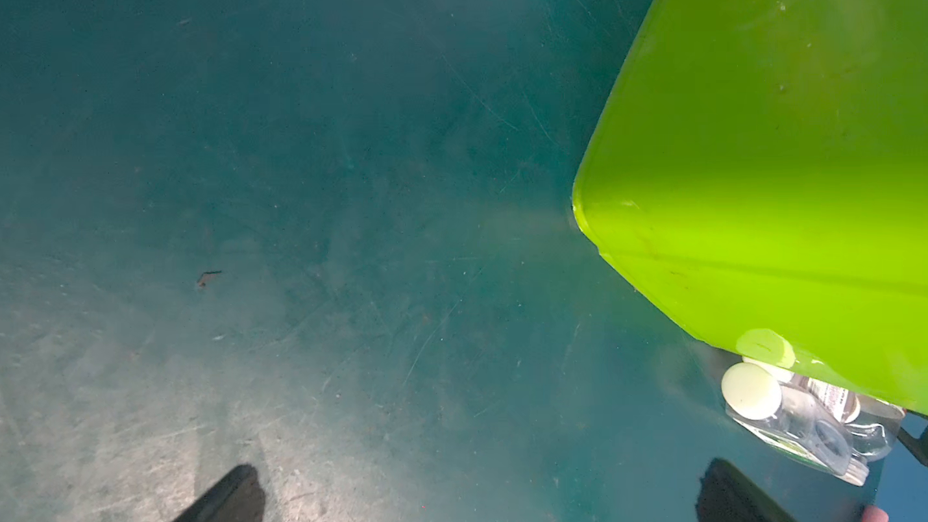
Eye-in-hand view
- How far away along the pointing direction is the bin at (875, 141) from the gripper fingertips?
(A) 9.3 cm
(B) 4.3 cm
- A
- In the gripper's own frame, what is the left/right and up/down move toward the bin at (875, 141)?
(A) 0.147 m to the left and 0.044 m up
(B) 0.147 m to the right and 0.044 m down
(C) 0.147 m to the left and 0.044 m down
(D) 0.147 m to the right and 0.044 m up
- D
